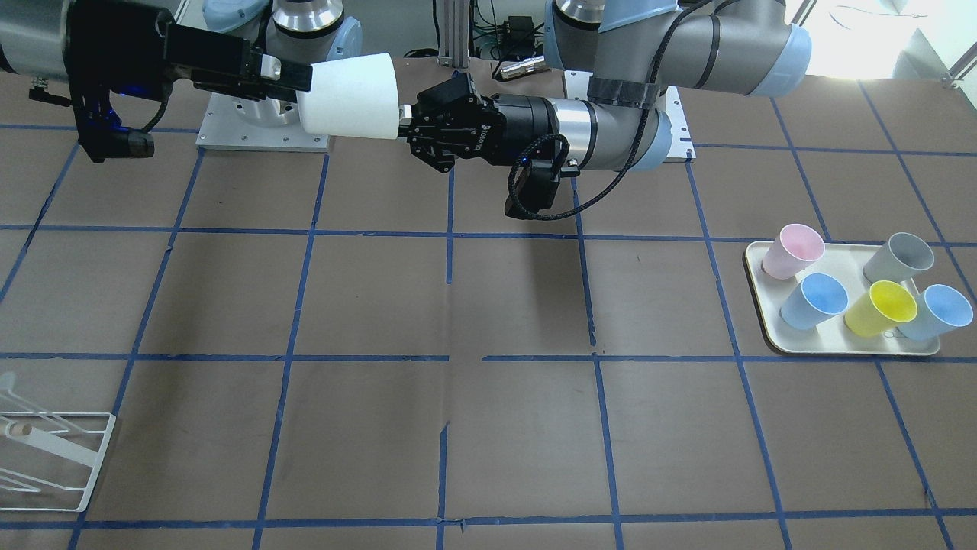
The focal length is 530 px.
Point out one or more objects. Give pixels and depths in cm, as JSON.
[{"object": "yellow plastic cup", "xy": [885, 305], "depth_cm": 88.4}, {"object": "pink plastic cup", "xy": [796, 246], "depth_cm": 93.8}, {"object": "white wire cup rack", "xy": [50, 461], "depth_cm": 74.4}, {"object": "cream plastic tray", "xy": [833, 307], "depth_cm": 86.9}, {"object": "aluminium frame post", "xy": [454, 15], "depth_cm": 109.2}, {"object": "silver cylinder connector", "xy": [530, 65], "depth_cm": 118.7}]
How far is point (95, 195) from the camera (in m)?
0.979
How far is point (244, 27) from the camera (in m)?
0.896
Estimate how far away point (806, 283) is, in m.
0.886
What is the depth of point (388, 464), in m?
0.768
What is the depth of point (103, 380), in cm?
80.6
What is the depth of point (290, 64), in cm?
42.8
